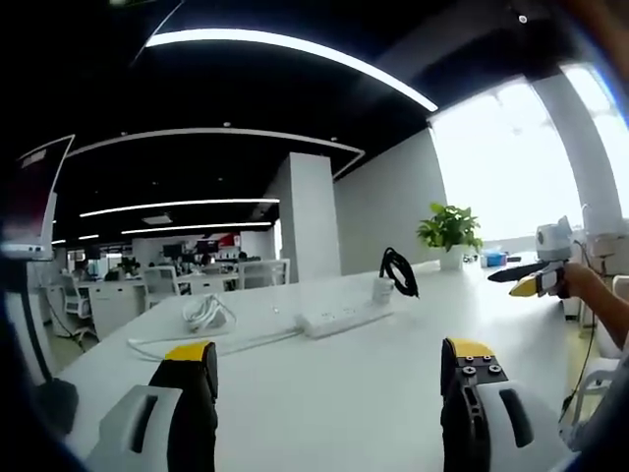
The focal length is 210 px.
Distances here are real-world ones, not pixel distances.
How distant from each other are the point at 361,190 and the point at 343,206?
1.846ft

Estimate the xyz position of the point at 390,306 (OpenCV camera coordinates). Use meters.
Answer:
(0.139, 0.124, 0.407)

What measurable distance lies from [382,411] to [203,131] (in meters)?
3.17

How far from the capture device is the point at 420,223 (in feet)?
8.46

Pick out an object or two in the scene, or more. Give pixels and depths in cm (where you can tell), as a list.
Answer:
- white desk [324, 393]: 17.5 cm
- white power strip [341, 320]: 34.7 cm
- black coiled cable [397, 269]
- white charger [380, 287]: 41.1 cm
- potted plant [447, 233]: 89.6 cm

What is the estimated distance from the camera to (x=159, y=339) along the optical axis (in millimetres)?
278

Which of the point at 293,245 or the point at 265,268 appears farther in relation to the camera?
the point at 293,245

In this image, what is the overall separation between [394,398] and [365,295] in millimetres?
467

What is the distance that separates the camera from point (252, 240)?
16.427 ft

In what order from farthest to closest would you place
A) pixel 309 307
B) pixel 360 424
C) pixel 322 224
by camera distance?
pixel 322 224 > pixel 309 307 > pixel 360 424

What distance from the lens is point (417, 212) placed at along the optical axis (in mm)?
2598

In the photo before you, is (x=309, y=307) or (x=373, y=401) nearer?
(x=373, y=401)

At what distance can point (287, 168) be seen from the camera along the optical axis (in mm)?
2952

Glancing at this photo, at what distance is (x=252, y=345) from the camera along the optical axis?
300 mm

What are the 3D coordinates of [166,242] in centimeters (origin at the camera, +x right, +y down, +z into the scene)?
(-401.2, -11.4, 418.6)

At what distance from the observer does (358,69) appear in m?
1.39

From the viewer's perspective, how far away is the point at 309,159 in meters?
3.00

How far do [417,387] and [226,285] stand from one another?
2.37m
